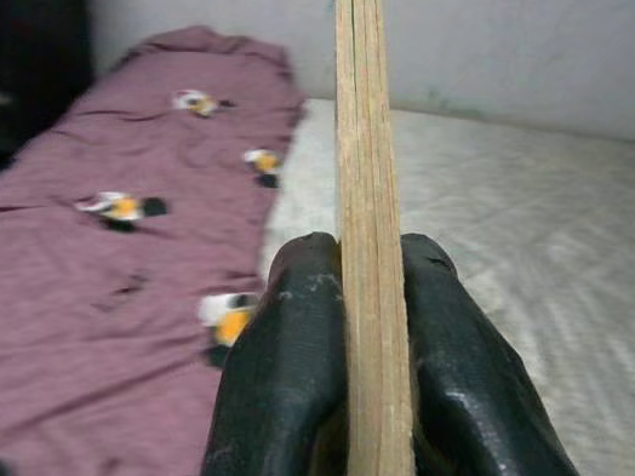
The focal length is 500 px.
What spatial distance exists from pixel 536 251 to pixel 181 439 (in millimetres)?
660

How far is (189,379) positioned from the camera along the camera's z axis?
533 mm

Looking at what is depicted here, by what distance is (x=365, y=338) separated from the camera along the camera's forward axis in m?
0.067

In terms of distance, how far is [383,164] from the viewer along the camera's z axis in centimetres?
8.2

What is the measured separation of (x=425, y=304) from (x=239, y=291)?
0.604 metres

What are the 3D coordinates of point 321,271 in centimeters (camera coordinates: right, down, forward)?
(0.1, 0.5, 7.5)

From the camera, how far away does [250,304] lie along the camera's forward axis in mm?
619

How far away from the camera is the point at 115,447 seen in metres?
0.456

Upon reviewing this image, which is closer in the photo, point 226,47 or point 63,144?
point 63,144

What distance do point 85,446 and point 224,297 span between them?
0.225m

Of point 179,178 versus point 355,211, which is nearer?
point 355,211

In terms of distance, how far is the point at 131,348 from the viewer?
1.820 feet

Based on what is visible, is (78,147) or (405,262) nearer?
(405,262)

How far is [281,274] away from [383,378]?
23mm

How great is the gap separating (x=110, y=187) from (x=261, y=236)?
11.14 inches

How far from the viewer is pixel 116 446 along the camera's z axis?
0.457m

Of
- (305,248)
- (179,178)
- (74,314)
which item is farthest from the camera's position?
(179,178)

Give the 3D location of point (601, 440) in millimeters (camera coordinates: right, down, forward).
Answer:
(312, 223, 546)

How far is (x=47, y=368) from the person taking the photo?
1.709ft

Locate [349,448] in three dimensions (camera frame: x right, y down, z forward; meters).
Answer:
(0.004, 0.027, 0.064)

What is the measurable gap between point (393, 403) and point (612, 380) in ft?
2.247

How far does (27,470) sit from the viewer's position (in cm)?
43.1

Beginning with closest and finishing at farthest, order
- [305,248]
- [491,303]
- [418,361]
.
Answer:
[418,361]
[305,248]
[491,303]
